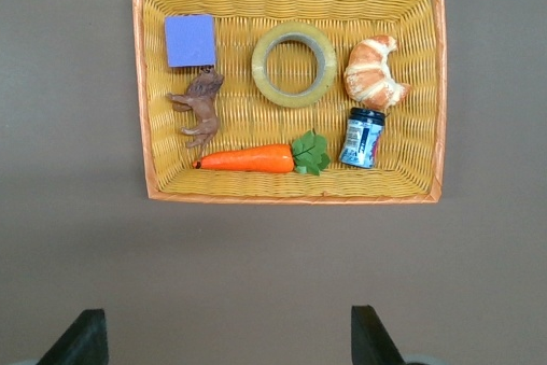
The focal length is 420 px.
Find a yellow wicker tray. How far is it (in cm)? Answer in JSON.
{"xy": [155, 118], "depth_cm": 55.2}
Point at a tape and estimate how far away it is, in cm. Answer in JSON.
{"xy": [294, 64], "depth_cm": 58.9}
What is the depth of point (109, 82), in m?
0.596
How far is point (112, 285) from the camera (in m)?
0.635
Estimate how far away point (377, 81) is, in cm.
54.9
